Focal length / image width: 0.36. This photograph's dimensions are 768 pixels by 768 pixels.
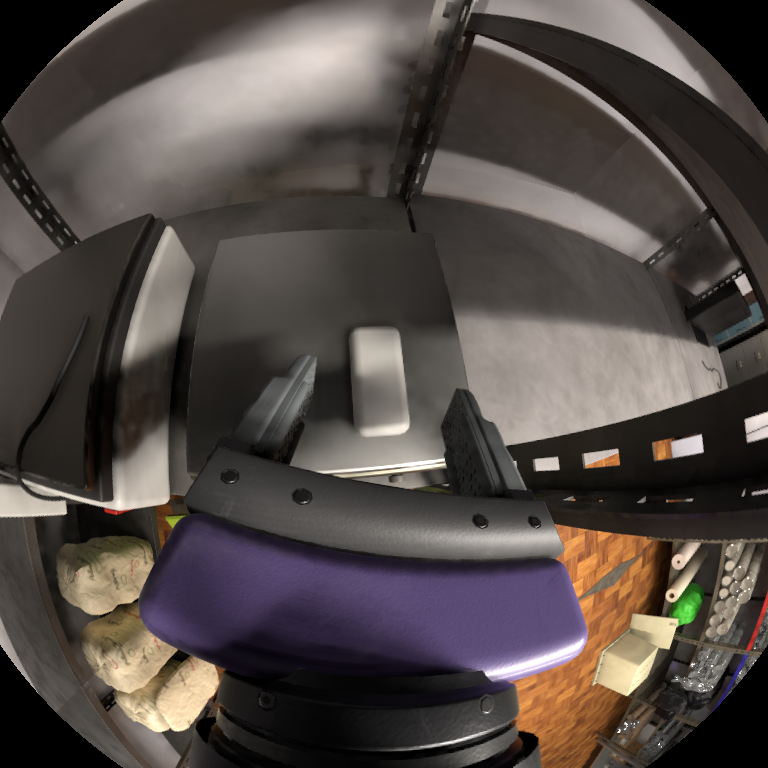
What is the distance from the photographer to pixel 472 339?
0.407m

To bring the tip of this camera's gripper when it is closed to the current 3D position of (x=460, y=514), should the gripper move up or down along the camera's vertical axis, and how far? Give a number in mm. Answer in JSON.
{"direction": "down", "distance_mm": 26}

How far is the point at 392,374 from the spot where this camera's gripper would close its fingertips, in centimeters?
5.1

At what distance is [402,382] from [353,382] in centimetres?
3.5

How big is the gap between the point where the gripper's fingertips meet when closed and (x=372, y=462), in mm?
72

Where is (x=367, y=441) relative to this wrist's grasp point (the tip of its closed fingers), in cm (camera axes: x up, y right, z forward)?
(-3.7, -1.1, 5.2)

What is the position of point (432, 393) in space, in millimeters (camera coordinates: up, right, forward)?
(-8, 39, 224)

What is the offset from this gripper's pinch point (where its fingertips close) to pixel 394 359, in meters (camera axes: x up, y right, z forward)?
(0.024, 0.009, 0.052)

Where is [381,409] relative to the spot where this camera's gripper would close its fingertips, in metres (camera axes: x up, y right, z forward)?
(-0.012, -0.001, 0.040)

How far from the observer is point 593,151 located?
0.364m

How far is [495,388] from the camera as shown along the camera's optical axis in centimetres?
39.0

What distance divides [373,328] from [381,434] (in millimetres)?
80

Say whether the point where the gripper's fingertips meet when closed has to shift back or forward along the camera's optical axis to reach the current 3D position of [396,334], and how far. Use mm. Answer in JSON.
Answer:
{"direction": "forward", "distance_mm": 59}

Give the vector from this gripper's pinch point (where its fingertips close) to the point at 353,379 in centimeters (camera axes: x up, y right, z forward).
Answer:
(0.9, -2.1, 4.7)

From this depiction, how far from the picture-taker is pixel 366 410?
0.629 feet

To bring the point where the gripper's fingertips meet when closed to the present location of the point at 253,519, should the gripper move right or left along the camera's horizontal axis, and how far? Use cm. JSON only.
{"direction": "left", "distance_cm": 2.6}

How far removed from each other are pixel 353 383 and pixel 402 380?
1.40 inches

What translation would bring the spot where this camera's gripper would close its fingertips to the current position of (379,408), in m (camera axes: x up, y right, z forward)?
(-0.011, -0.002, 0.040)

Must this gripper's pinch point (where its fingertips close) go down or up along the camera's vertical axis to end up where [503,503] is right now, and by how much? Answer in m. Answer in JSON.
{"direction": "down", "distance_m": 0.027}

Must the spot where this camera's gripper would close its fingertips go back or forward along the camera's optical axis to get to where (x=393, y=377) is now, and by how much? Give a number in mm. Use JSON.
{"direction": "forward", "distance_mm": 48}
